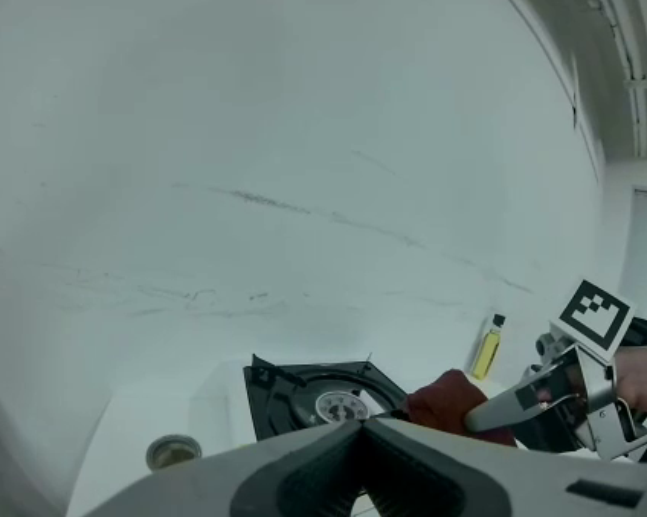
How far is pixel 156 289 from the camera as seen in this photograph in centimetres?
27.5

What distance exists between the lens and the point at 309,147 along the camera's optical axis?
33.1cm

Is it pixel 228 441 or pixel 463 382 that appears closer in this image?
pixel 463 382

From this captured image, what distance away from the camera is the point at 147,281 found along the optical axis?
0.886 ft

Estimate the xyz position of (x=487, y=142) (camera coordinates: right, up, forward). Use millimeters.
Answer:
(382, 304, 470)

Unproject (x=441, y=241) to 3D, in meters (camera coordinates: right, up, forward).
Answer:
(0.246, 0.043, 0.452)

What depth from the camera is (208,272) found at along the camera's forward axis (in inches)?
11.79

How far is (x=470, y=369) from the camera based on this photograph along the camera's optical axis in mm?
572

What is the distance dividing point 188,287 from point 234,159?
0.578 ft

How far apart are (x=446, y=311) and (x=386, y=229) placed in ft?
0.881

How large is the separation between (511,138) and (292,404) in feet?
2.650

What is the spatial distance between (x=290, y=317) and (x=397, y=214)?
25.5cm

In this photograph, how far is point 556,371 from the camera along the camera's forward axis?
0.122m

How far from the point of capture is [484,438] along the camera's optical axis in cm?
14.4

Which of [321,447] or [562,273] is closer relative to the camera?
[321,447]

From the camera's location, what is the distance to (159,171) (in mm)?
265

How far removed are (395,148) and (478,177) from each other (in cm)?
25.0

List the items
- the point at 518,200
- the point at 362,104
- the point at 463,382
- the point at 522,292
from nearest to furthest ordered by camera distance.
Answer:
the point at 463,382 → the point at 362,104 → the point at 518,200 → the point at 522,292

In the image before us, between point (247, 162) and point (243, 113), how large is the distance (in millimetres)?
68

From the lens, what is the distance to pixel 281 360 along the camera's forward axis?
348 millimetres

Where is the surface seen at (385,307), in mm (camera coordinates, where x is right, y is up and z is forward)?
(116, -90, 416)

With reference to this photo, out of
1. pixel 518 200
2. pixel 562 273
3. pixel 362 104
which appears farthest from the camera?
pixel 562 273

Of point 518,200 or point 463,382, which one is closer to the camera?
point 463,382
